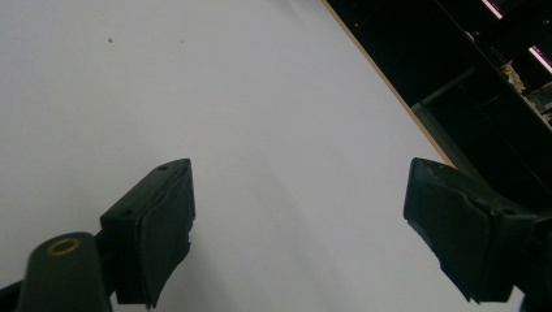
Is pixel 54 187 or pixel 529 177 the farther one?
pixel 529 177

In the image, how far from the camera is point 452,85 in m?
1.42

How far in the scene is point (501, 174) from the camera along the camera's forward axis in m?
1.48

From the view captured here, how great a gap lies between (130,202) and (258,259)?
3.55 inches

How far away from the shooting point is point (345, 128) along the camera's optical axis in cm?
27.0

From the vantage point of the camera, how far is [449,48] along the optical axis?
1429mm

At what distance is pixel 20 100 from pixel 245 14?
20.4cm

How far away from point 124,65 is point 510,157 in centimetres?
181.7

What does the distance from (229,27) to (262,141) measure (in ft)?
0.38

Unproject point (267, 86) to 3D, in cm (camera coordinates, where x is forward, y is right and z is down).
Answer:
(22.9, -0.6, -5.6)

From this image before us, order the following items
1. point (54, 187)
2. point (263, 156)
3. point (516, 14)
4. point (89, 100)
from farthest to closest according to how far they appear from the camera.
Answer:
point (516, 14)
point (263, 156)
point (89, 100)
point (54, 187)

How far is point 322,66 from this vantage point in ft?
1.02

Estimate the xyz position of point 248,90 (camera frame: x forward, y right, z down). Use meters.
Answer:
(0.211, -0.020, -0.049)

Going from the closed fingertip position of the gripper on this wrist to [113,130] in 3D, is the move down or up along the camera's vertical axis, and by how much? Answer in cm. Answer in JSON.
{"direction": "up", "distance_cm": 1.8}

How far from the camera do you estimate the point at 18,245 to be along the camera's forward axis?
0.09 m

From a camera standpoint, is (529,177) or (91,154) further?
(529,177)

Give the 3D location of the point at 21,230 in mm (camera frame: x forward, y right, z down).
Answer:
(96, -87, 26)

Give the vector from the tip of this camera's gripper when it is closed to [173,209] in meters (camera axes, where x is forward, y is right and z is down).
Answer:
(-0.033, -0.037, 0.009)

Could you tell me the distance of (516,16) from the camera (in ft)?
3.12

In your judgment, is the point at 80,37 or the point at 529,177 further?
the point at 529,177

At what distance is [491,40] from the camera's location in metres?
1.00

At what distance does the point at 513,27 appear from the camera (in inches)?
37.26

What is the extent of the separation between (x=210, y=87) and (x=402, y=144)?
24.2 centimetres

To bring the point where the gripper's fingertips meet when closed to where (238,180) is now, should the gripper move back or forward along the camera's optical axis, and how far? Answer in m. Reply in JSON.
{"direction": "forward", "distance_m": 0.049}

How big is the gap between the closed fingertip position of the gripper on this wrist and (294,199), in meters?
0.07

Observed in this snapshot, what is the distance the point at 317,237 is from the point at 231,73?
0.13m

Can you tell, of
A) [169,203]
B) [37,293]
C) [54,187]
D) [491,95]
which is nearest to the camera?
[37,293]
